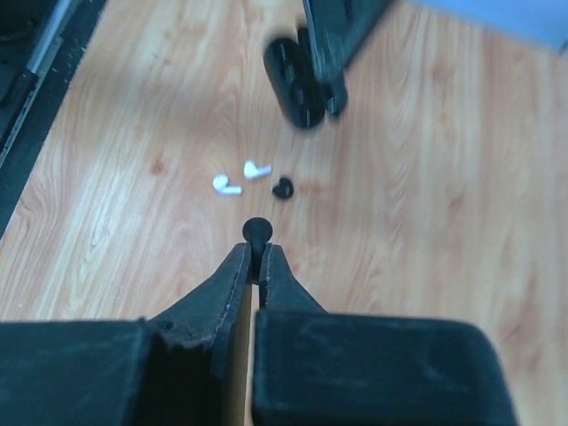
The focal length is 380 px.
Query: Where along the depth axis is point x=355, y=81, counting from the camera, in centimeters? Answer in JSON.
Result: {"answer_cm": 48.6}
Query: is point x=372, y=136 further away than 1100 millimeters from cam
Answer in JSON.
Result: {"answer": false}
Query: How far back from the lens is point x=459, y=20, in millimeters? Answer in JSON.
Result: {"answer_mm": 561}
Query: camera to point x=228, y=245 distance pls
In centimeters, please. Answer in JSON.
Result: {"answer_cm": 39.1}
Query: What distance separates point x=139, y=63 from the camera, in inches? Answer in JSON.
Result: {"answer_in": 16.7}
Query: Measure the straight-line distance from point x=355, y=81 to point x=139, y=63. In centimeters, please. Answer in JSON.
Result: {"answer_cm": 26.2}
